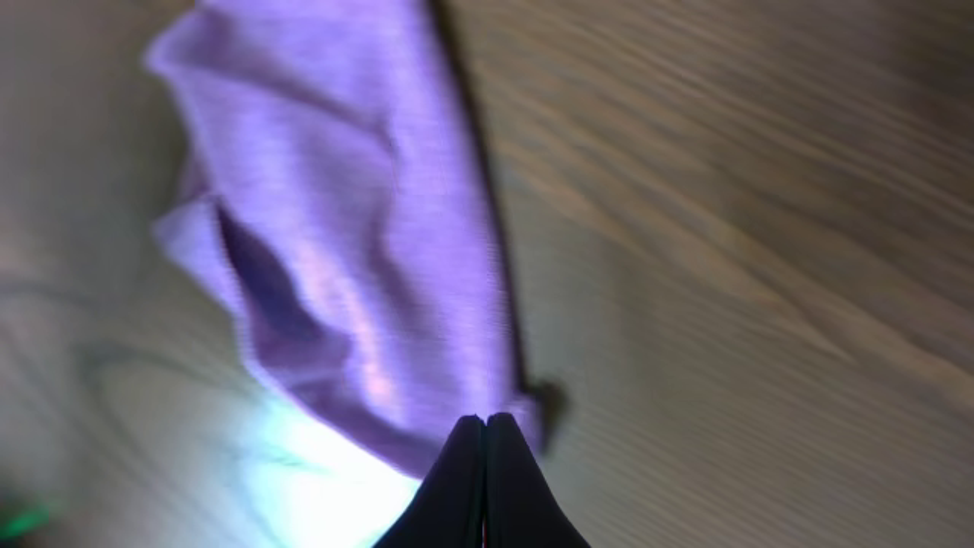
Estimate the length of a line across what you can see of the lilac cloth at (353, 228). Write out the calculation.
Real size ≈ 17.4 cm
Endpoints: (185, 268), (486, 198)
Apparent size = sqrt((486 - 185)^2 + (268 - 198)^2) = 309 px
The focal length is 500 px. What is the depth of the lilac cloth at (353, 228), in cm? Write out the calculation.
Distance = focal length * real size / apparent size = 500 * 17.4 / 309 = 28.2 cm
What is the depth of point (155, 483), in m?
0.30
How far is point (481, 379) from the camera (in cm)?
25.6
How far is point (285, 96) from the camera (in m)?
0.26
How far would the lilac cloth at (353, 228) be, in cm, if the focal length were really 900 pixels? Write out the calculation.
Distance = focal length * real size / apparent size = 900 * 17.4 / 309 = 50.7 cm
